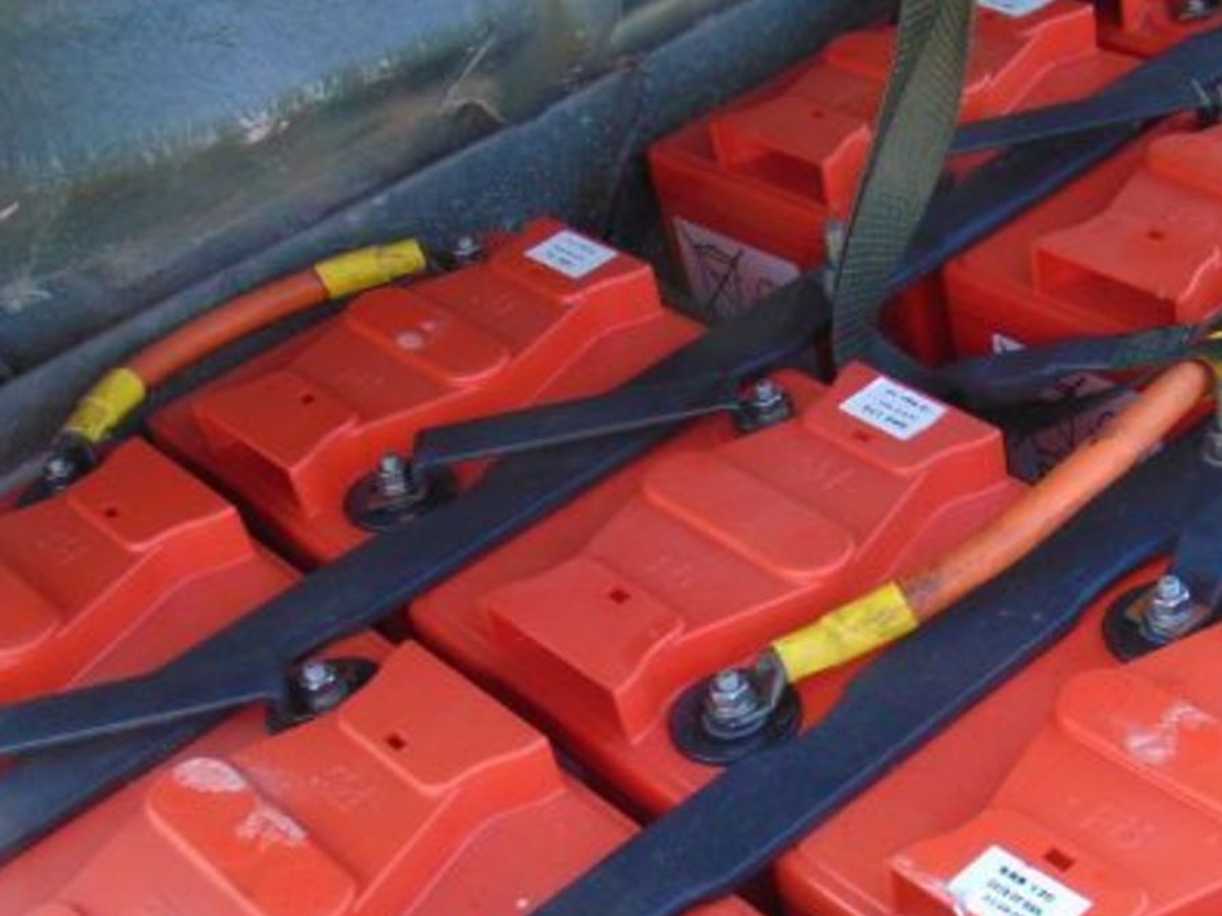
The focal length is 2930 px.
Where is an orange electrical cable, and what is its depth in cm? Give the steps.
Location: (1062, 490)
Opposite edges: (913, 614), (1210, 372)
Span in pixels = sqrt((1210 - 913)**2 + (614 - 372)**2) = 383 px
Physical span ~ 15.4 cm
Distance = focal length * physical span / span in pixels = 2930 * 15.4 / 383 = 117.8 cm
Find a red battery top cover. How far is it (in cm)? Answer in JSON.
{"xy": [1181, 841], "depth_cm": 105.4}
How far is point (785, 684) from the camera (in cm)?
116.3
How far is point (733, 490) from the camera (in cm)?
124.8
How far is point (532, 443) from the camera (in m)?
1.30
